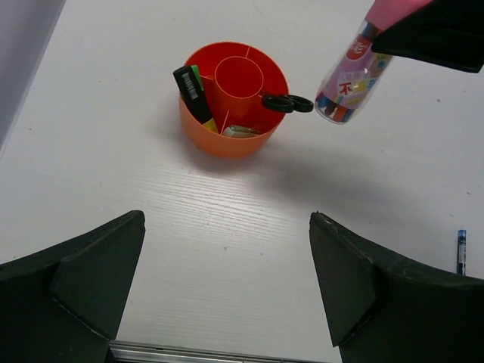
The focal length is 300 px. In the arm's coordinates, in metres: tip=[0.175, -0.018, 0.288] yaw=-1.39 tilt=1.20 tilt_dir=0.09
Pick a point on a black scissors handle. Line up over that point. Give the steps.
Black scissors handle: at (286, 103)
Spot straight below the gripper: (189, 257)
Error right in the image ≈ 0.100 m
Error up in the image ≈ 0.175 m
Image right, in the arm's axes = (cos(yaw), sin(yaw)) = (cos(-1.39), sin(-1.39)) = (0.180, -0.984)
Image up, in the arm's axes = (-sin(yaw), cos(yaw)) = (0.984, 0.180)
Move = error right × image right + error up × image up = 0.100 × (0.180, -0.984) + 0.175 × (0.984, 0.180) = (0.190, -0.067) m
Goal = tip + move = (0.175, -0.018) + (0.190, -0.067) = (0.365, -0.085) m
Distance to move = √(0.190² + (-0.067)²) = 0.201 m
Already lined up (within 0.02 m)? 0.201 ≥ 0.02, so no
